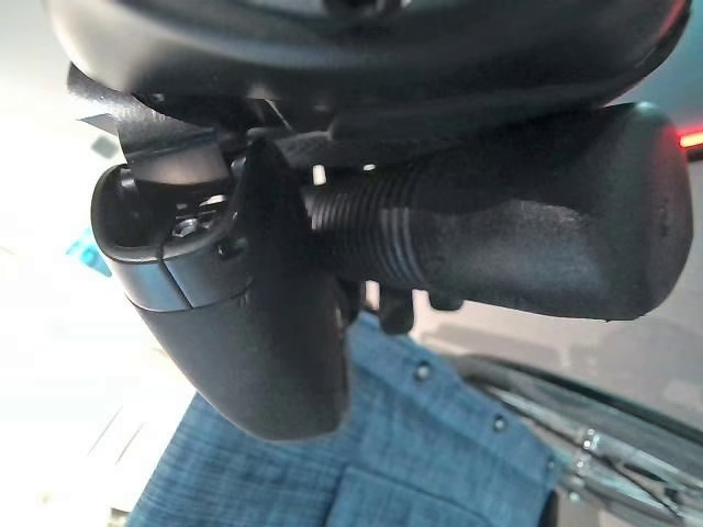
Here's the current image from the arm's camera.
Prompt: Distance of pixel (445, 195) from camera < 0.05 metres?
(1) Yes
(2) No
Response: (2) No

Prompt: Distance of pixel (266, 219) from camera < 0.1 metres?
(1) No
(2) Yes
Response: (2) Yes

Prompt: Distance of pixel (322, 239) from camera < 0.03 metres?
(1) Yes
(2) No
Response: (2) No

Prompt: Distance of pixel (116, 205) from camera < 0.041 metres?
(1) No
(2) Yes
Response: (1) No

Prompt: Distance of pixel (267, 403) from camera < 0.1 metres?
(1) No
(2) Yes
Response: (2) Yes

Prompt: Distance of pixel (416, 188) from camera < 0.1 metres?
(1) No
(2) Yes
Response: (2) Yes

